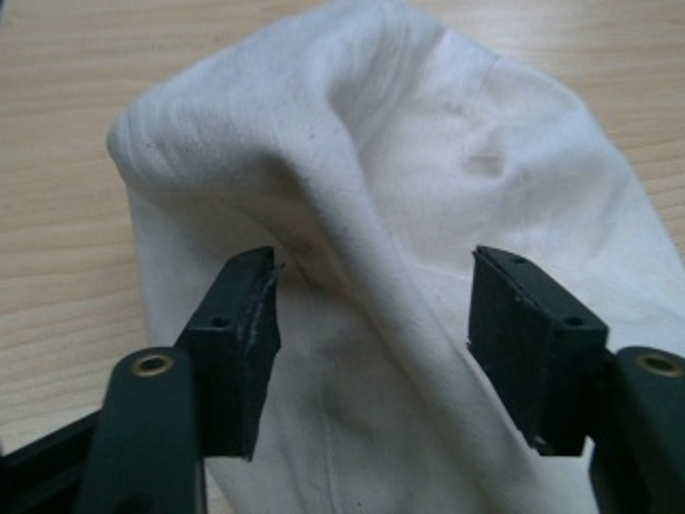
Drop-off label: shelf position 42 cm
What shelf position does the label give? 42 cm
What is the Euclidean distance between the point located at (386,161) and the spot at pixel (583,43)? Around 18.9 cm.
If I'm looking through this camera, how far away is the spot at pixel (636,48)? It's 30.5 cm away.
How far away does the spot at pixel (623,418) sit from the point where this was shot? That's 6.3 cm.
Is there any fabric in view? Yes, there is.
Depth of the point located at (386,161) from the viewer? Somewhere near 21.3 cm.
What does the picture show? A rumpled off-white cloth item lies on a light wood-grain surface, with two dark gripper jaws in front of it.
